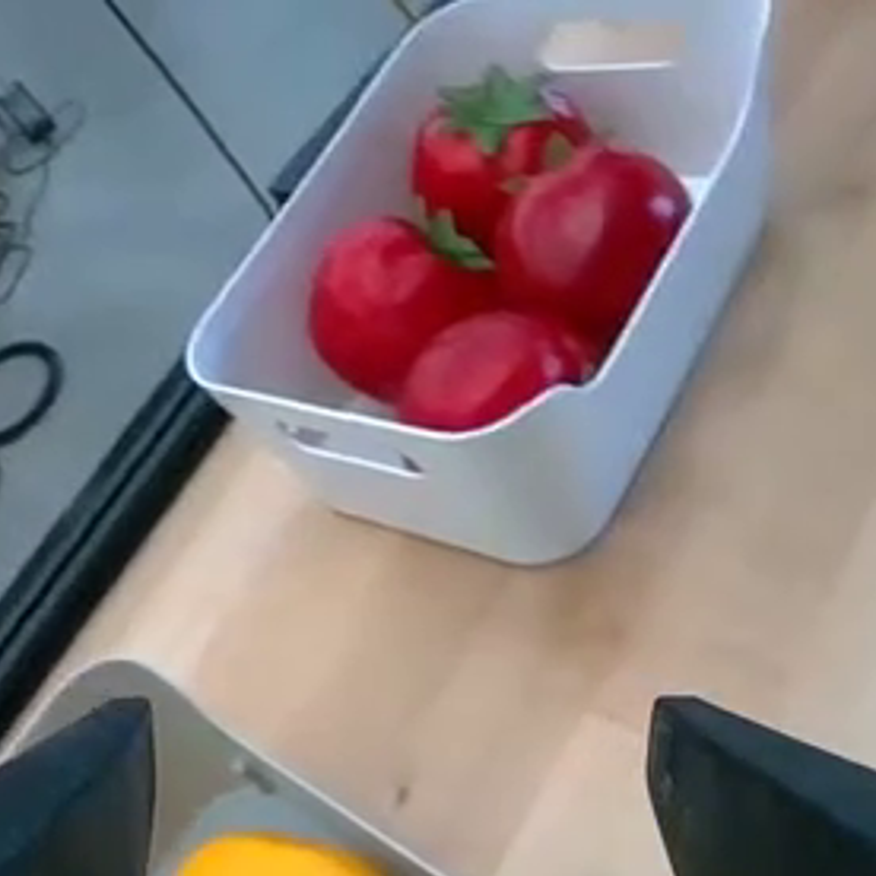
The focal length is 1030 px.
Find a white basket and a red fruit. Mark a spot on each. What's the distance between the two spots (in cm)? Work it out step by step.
White basket: at (506, 490), depth ≈ 30.3 cm
Red fruit: at (506, 353), depth ≈ 30.8 cm
Offset in the image plane ≈ 4.1 cm
Depth offset = 30.8 - 30.3 = 0.5 cm
Straight-line distance = √(offset in the image plane² + depth offset²) = √(4.1² + 0.5²) = 4.1 cm
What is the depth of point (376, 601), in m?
0.369
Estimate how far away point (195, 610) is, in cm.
40.6
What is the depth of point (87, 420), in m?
2.088
